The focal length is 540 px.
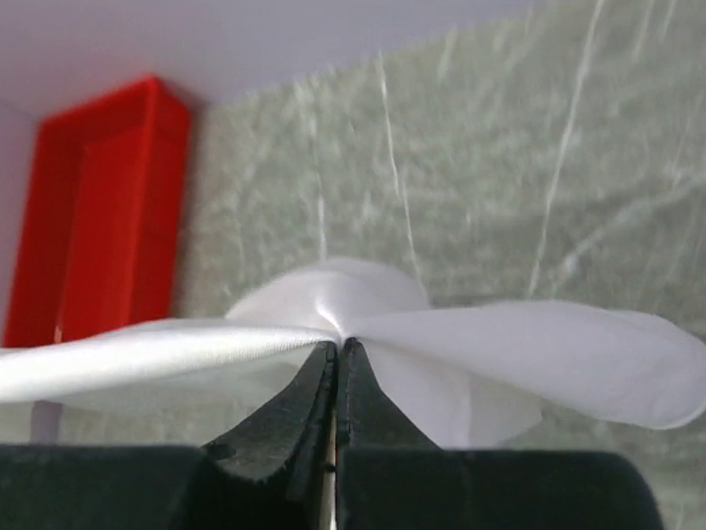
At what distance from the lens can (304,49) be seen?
644 millimetres

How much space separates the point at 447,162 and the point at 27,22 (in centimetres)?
51.8

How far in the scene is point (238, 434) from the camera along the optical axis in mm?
83

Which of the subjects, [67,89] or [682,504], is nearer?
[682,504]

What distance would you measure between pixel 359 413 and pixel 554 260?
423 mm

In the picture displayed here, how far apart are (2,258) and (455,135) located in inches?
27.50

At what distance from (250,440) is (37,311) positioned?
88.7 centimetres

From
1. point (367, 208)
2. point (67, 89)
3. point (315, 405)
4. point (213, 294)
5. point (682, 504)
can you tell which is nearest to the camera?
point (315, 405)

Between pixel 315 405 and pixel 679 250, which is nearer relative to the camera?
pixel 315 405

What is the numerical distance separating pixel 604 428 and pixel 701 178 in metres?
0.217

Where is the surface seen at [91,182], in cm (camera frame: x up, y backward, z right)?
(13.4, -88.2, -42.9)

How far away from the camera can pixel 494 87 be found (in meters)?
0.542

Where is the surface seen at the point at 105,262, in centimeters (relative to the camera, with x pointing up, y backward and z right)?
(0.3, -81.6, -37.8)

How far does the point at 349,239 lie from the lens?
1.951 feet

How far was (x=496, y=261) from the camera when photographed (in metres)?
0.500

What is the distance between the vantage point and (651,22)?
475 millimetres

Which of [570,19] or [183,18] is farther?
[183,18]

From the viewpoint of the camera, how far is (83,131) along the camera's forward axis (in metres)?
0.864

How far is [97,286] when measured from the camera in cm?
81.7

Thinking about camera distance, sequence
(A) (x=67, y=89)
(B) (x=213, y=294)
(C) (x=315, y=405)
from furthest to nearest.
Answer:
(A) (x=67, y=89), (B) (x=213, y=294), (C) (x=315, y=405)

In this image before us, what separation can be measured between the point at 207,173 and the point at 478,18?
1.317ft

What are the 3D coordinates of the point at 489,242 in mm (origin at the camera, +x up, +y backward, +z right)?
(21, -509, 130)

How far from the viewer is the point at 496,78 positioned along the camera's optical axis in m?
0.544
